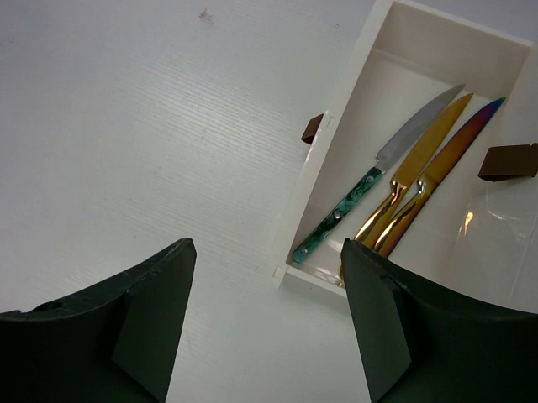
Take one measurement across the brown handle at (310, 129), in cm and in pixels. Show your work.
Real span ≈ 2.5 cm
Edges: (305, 143), (316, 116)
Span in the image = √((316 − 305)² + (143 − 116)²) = 29 px
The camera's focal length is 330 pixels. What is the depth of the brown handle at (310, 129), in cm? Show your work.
Distance from the camera = focal length × real span ÷ span in the image = 330 × 2.5 ÷ 29 = 28.4 cm
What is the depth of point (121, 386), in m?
0.080
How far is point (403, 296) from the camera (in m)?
0.081
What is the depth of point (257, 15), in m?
0.351
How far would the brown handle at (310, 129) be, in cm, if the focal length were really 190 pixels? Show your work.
Distance from the camera = focal length × real span ÷ span in the image = 190 × 2.5 ÷ 29 = 16.4 cm
